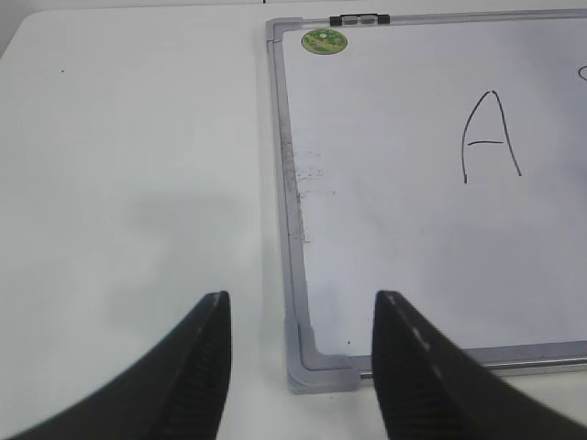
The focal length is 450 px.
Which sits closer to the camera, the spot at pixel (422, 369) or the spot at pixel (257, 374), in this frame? the spot at pixel (422, 369)
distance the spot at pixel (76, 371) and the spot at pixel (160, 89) ~30.5cm
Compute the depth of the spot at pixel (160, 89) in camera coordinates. ~49.6cm
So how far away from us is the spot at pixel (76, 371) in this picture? ~30.5cm
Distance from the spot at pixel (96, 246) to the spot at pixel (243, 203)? ~12.4cm
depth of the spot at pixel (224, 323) ~10.9cm
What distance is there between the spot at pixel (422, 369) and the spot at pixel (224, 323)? ~4.8cm
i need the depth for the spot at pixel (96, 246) ~36.8cm
